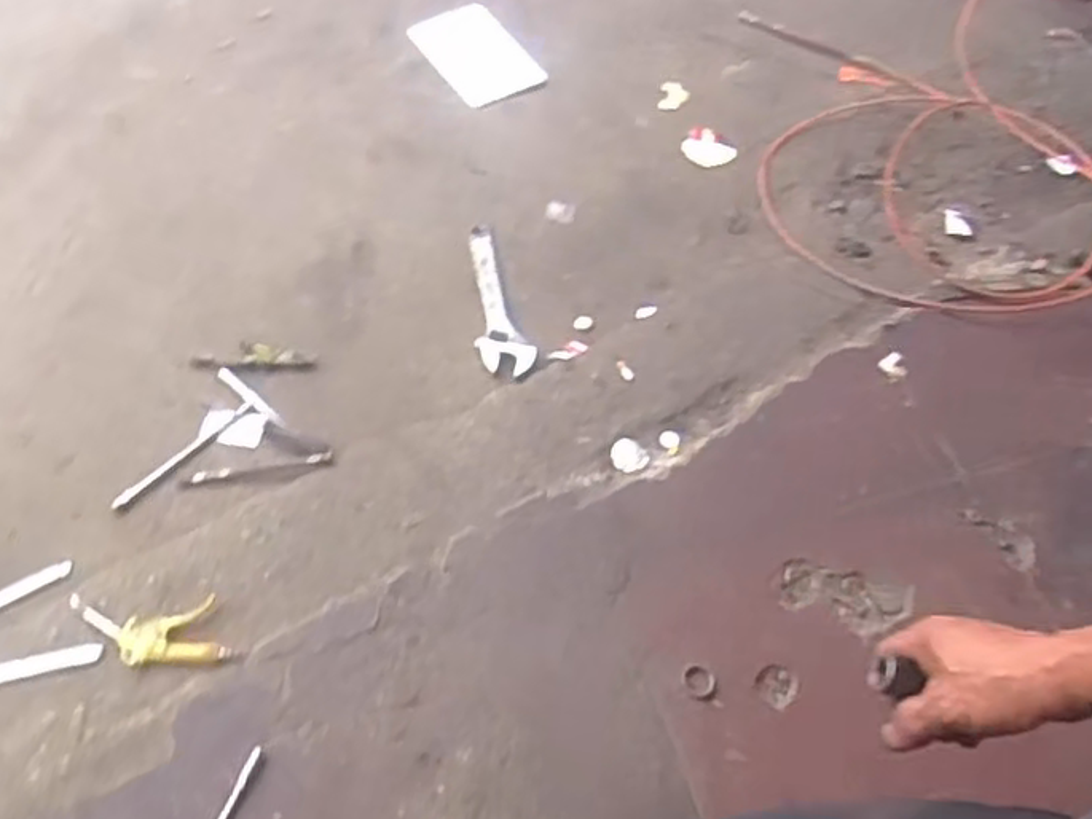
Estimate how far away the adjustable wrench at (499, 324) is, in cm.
177.1
